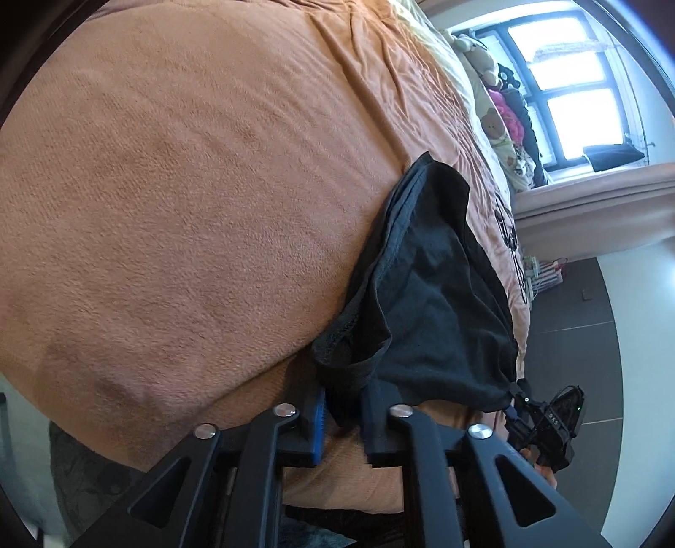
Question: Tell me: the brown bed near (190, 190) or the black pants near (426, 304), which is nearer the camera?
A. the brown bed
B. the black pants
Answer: A

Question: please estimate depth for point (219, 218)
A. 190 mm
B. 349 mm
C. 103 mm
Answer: C

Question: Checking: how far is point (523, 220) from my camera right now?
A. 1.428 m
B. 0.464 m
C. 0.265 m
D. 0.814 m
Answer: A

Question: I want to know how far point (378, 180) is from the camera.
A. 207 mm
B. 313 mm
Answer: A

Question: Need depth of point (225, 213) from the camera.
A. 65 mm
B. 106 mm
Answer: B

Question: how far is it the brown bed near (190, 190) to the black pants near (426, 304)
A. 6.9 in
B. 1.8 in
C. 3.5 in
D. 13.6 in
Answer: A

